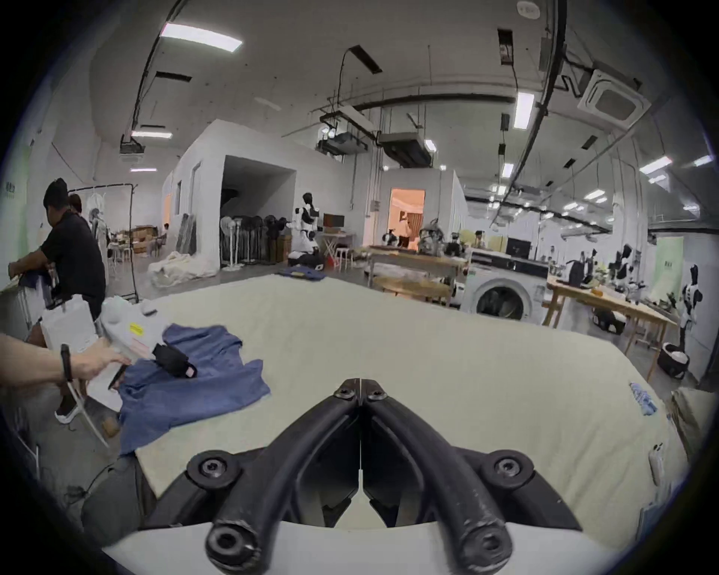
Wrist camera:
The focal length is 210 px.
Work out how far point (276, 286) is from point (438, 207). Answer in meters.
6.08
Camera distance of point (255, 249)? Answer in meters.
4.87
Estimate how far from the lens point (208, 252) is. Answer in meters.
3.50
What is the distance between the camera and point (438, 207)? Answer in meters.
5.86
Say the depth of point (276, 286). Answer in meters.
1.03
